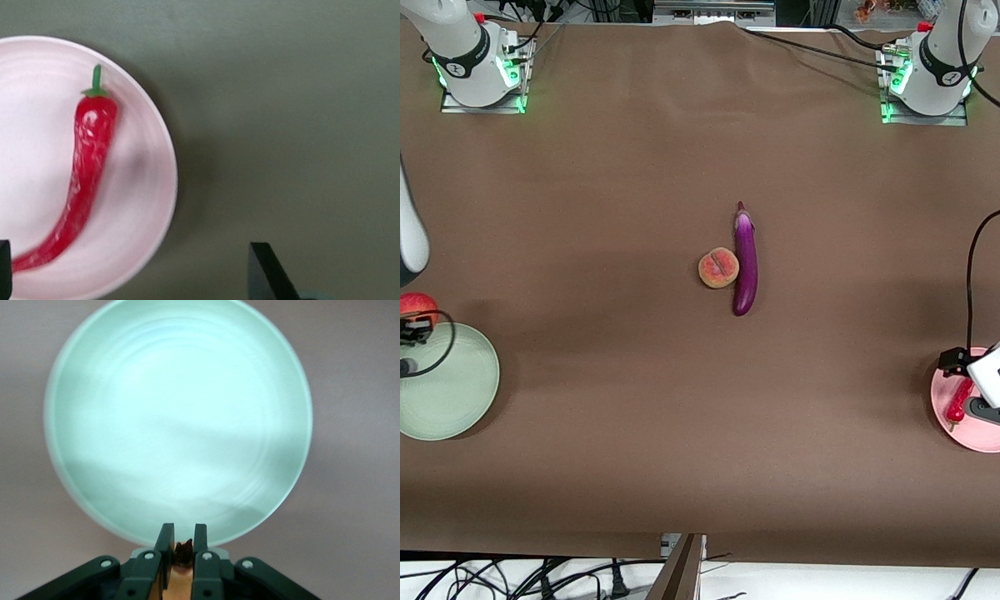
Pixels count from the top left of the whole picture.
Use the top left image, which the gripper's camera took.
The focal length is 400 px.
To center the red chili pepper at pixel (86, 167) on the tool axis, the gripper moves four centimetres to the left and zero centimetres up.
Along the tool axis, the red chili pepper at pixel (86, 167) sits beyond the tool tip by twelve centimetres.
